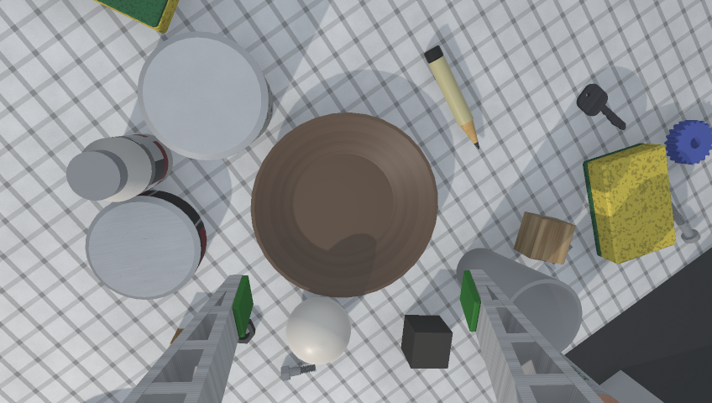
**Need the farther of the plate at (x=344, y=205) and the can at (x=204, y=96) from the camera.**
The plate

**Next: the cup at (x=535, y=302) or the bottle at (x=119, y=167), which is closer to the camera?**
The bottle

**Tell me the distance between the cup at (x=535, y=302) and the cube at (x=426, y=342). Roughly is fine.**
10 cm

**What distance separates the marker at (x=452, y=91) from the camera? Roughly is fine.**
37 cm

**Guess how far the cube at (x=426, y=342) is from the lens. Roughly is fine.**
39 cm

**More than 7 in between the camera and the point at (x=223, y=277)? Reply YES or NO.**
YES

